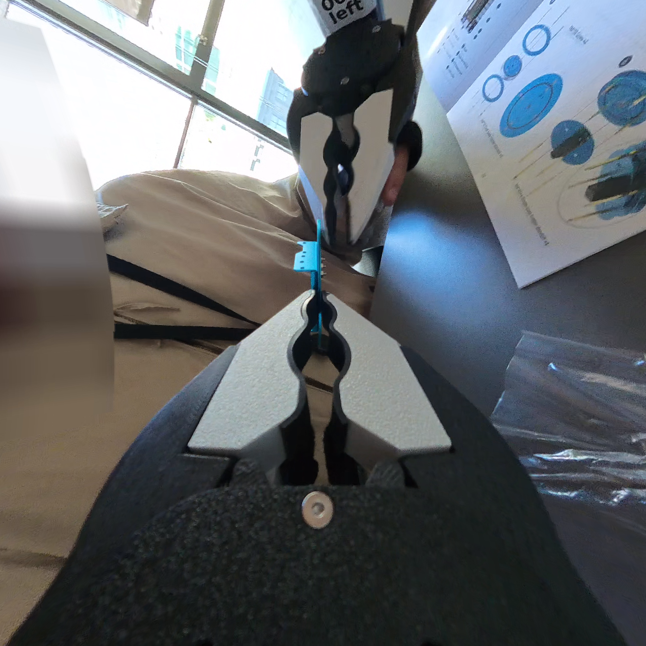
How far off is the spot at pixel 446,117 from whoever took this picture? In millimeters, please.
The spot at pixel 446,117 sits about 272 mm away.
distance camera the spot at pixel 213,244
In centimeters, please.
29.9 cm or so.
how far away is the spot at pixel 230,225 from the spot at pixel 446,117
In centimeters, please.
Roughly 25.5 cm.
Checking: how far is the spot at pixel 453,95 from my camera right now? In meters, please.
It's about 0.264 m away.
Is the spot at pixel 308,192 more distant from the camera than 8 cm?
yep
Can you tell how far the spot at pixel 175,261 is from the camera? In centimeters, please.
Estimated at 27.6 cm.
